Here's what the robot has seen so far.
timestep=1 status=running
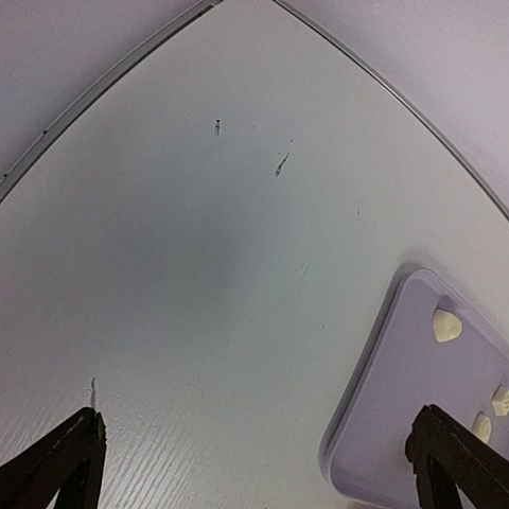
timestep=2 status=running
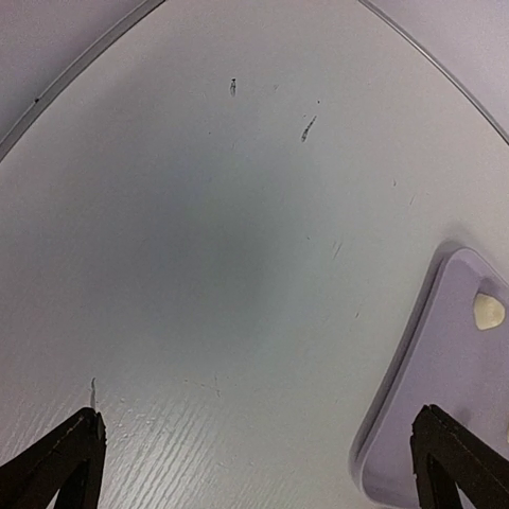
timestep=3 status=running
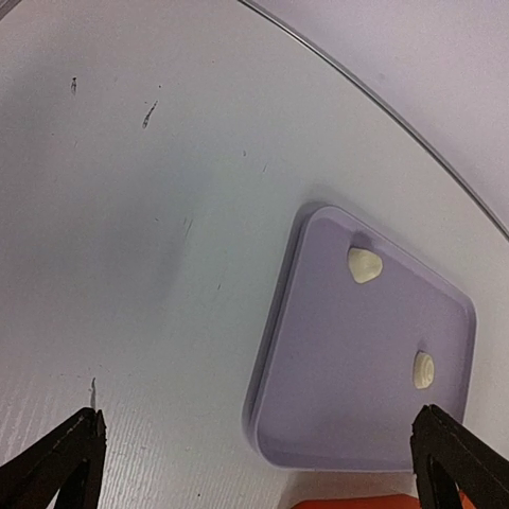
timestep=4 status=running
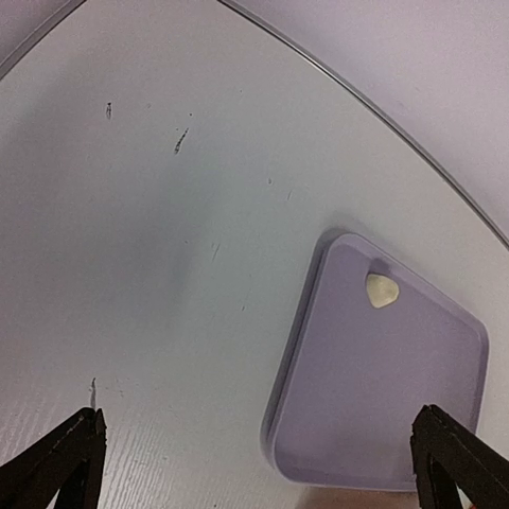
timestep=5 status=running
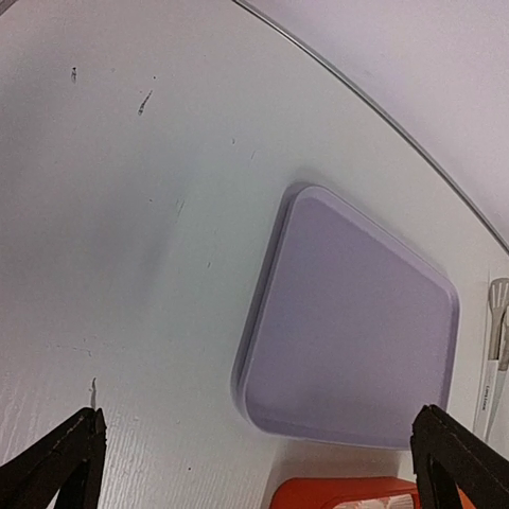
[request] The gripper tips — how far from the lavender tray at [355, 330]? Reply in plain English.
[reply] About 10.2 inches.
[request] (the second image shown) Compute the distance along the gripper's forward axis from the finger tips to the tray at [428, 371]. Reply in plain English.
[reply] It's 4.9 inches.
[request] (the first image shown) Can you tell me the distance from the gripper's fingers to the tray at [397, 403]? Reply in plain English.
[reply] About 9.6 inches from the tray at [397, 403].
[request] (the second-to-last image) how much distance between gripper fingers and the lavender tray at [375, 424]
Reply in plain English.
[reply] My estimate: 10.2 inches.
